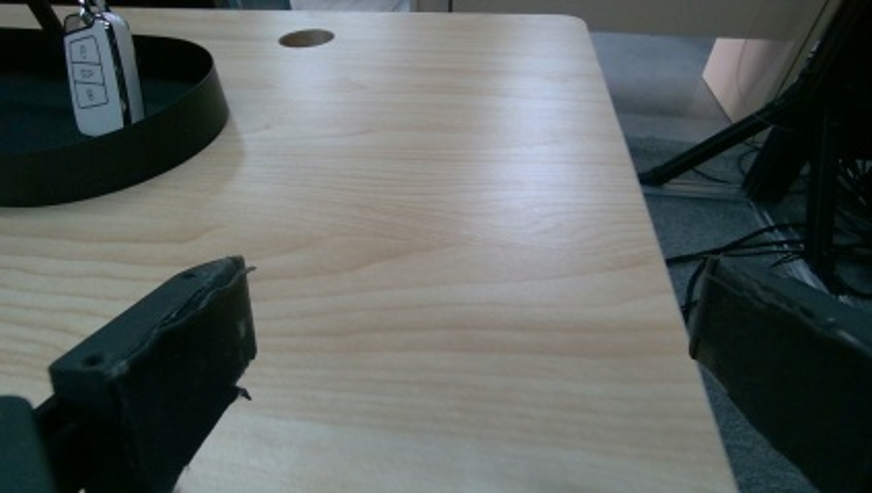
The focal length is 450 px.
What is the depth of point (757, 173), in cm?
124.9
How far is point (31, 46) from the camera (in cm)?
33.2
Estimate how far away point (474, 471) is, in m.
0.127
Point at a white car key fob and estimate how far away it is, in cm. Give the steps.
Location: (97, 40)
Edges: (69, 71), (134, 61)
Apparent size = √((134 - 69)² + (71 - 61)²) = 66 px
True size ≈ 3.6 cm
Depth = focal length · true size / apparent size = 450 · 3.6 / 66 = 24.5 cm
